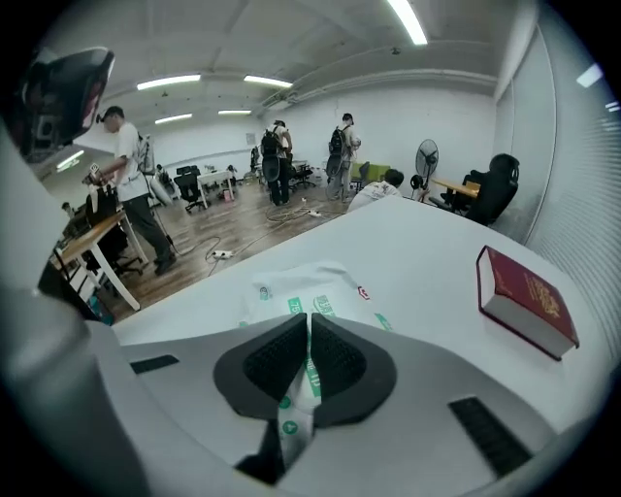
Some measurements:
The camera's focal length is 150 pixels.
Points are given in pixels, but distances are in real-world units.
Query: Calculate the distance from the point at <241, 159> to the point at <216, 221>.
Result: I'd say 5.27m.
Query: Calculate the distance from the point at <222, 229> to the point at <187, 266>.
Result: I'd say 0.88m.
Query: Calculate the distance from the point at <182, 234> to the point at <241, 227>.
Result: I'd say 1.15m.
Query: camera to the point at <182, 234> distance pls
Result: About 2.11m.
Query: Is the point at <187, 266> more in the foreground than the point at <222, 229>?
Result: Yes.
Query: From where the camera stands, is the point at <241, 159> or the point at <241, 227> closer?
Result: The point at <241, 227> sits closer.
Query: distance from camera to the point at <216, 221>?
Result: 2.44m or so.
